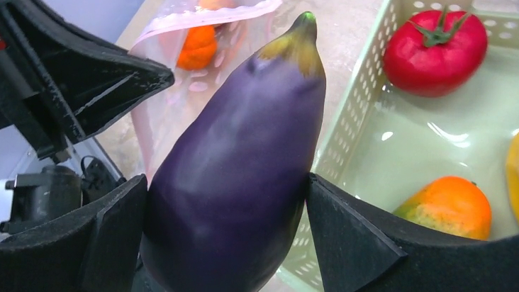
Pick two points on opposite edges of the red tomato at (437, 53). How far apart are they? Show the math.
Real size ≈ 7.3 cm
Edges: (406, 22), (465, 81)
Size in the image = √((465 − 406)² + (81 − 22)²) = 83 px
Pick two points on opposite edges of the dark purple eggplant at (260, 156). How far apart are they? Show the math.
Real size ≈ 5.9 cm
Edges: (179, 138), (309, 167)
Size in the image = √((309 − 179)² + (167 − 138)²) = 133 px
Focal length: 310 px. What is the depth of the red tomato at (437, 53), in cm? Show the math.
Depth = focal length × real size / size in the image = 310 × 7.3 / 83 = 27.3 cm
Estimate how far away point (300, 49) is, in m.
0.133
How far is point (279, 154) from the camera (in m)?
0.126
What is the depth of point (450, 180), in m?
0.254
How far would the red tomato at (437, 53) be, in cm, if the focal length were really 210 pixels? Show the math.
Depth = focal length × real size / size in the image = 210 × 7.3 / 83 = 18.5 cm
